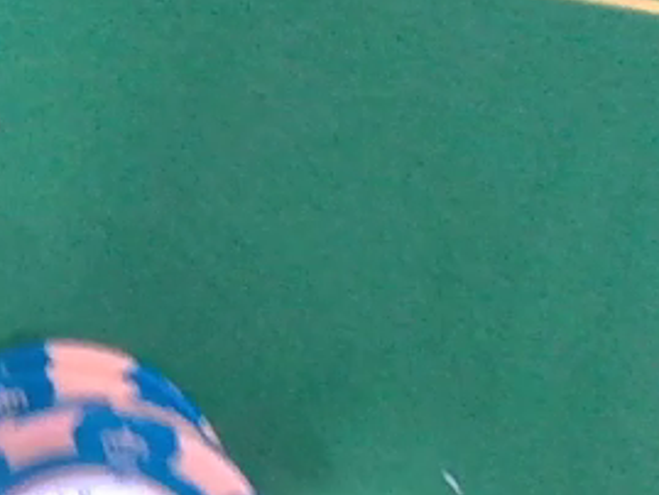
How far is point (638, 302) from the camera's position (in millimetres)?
110

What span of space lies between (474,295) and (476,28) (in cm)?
2.8

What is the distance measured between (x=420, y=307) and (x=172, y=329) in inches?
1.09

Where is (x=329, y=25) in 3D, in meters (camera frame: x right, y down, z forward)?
(0.000, -0.023, 0.103)

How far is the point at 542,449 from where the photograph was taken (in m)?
0.11

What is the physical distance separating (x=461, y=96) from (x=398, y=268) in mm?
19

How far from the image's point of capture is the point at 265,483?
0.362 ft

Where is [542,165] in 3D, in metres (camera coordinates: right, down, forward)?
(0.022, -0.008, 0.107)

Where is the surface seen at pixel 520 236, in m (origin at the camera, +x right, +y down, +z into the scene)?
(0.020, -0.001, 0.108)

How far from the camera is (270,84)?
104 mm

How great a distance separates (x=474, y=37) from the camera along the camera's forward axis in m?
0.10

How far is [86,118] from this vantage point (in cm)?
10.3

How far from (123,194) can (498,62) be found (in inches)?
1.65

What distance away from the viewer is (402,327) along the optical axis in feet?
0.36

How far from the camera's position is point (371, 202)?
4.18 inches

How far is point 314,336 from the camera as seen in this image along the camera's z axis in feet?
0.35

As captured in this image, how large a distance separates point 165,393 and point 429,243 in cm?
3.3
